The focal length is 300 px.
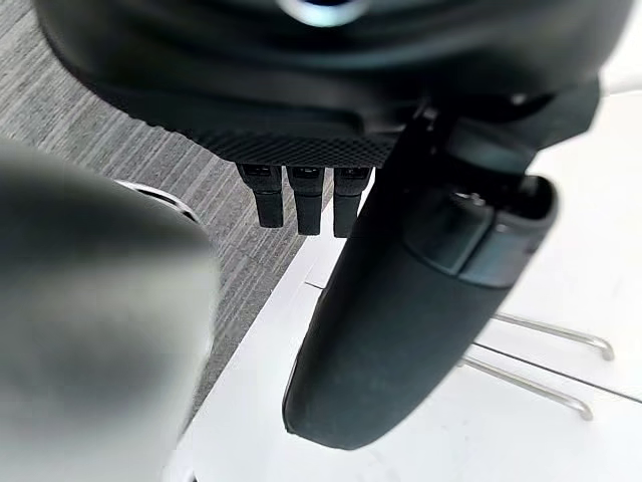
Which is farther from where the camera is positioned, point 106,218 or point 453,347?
point 106,218

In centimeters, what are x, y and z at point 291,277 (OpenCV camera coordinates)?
(-11.1, 5.4, 75.0)

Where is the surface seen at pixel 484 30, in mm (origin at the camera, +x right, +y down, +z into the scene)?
(17, -26, 35)

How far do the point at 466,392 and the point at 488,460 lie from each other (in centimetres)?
6.7

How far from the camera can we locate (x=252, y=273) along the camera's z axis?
728 millimetres

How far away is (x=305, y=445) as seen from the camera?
1.468 ft

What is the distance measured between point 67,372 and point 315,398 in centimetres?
7.4

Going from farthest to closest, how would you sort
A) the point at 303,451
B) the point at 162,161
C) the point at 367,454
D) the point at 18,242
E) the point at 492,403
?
the point at 162,161, the point at 303,451, the point at 367,454, the point at 492,403, the point at 18,242

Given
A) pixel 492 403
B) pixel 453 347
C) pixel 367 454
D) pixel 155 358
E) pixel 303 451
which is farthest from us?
pixel 303 451

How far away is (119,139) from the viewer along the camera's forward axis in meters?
0.540

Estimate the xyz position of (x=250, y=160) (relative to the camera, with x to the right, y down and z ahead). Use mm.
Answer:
(-25, -28, 88)

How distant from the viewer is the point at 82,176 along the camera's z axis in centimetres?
9.8

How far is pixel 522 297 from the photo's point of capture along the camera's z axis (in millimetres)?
358

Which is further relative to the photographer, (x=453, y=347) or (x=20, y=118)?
(x=20, y=118)

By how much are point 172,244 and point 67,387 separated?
0.168 feet

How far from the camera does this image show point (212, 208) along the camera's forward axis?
65.6 centimetres

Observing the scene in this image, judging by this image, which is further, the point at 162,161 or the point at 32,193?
the point at 162,161

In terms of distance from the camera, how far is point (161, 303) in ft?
0.333

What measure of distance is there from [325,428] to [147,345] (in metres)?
0.068

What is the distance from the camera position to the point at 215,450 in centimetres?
57.9

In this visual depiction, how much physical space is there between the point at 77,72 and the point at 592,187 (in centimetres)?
49.6

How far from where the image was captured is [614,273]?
0.312 m

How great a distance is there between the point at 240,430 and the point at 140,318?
0.571 metres
